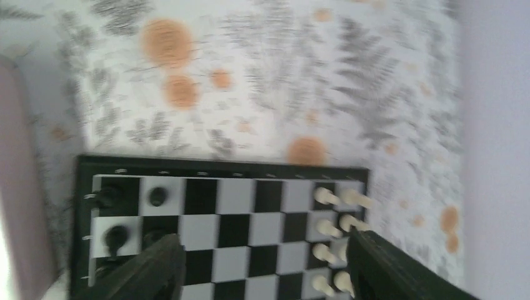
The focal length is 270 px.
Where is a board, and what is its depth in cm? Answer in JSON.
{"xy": [242, 210], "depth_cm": 24.8}
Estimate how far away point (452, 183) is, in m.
0.387
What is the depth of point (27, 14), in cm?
19.1
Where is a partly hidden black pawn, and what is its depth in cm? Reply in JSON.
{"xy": [116, 237], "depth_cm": 20.8}
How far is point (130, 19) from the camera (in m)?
0.216
